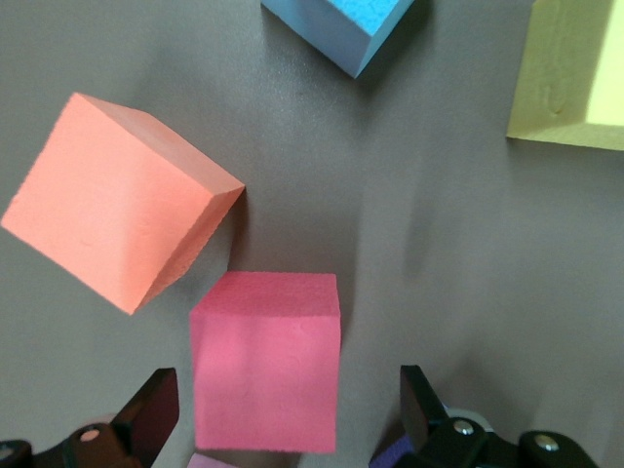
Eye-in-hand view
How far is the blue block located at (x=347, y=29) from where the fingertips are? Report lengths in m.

0.14 metres

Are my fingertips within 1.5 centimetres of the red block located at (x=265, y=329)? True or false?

false

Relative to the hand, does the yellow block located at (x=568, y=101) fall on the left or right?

right

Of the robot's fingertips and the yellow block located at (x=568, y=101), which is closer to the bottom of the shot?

the robot's fingertips

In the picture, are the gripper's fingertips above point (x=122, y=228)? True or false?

false

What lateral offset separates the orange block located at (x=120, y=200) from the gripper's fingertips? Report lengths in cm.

6 centimetres to the left

